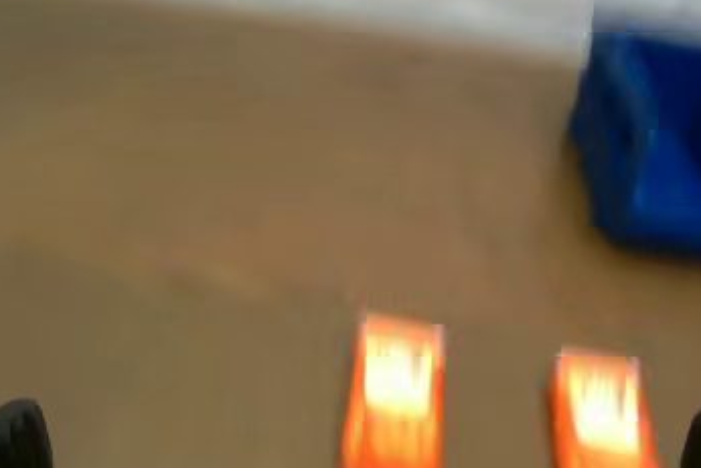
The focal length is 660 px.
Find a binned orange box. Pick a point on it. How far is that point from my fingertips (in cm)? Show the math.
Where the fingertips would meet: pixel (354, 447), depth: about 9.6 cm
Binned orange box: pixel (396, 394), depth: about 26.2 cm
Ahead = object depth - fingertip depth = 26.2 - 9.6 = 16.6 cm
Right of the fingertips: about 1.7 cm
Down from the fingertips: about 4.0 cm
Distance = sqrt(ahead^2 + right^2 + down^2) = sqrt(16.6^2 + 1.7^2 + 4.0^2) = 17.2 cm
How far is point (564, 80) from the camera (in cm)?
54.5
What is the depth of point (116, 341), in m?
0.279
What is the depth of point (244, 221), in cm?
35.0
